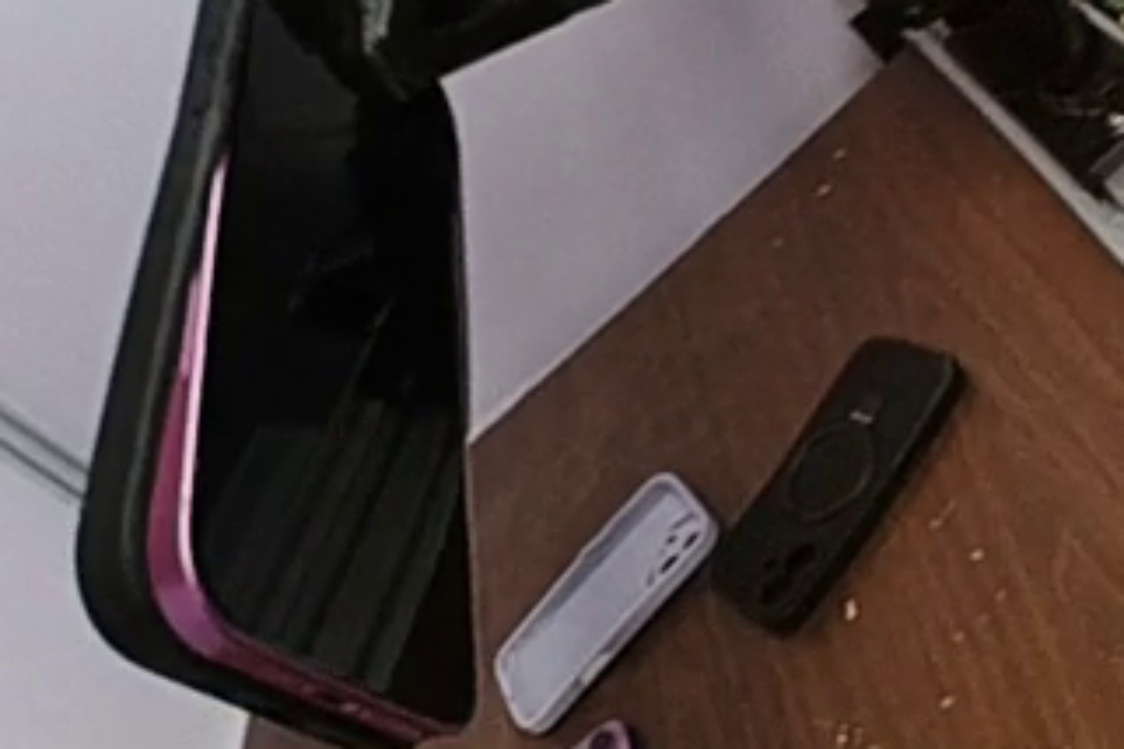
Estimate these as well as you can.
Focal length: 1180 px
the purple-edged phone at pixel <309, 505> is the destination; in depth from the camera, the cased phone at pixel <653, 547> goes closer
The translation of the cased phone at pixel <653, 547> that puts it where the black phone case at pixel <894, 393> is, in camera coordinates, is 0.100 metres right, 0.089 metres up and 0.093 metres back.
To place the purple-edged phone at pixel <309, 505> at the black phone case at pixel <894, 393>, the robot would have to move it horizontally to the right in the image.
